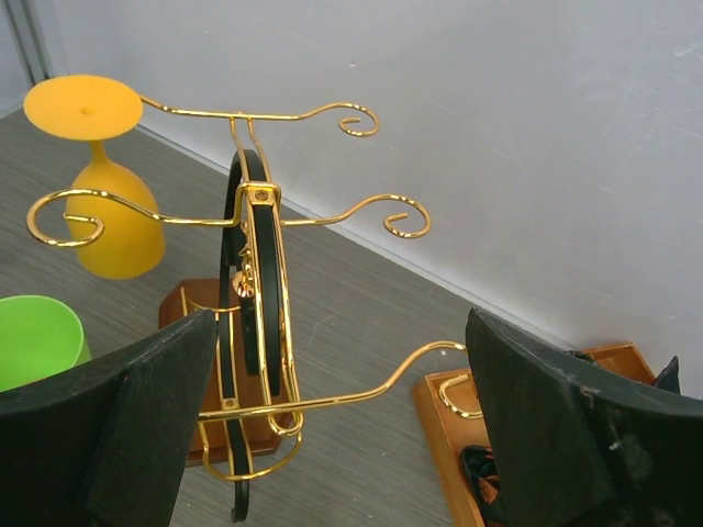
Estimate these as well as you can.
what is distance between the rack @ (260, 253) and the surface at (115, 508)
0.164 meters
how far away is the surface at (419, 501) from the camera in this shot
0.459 meters
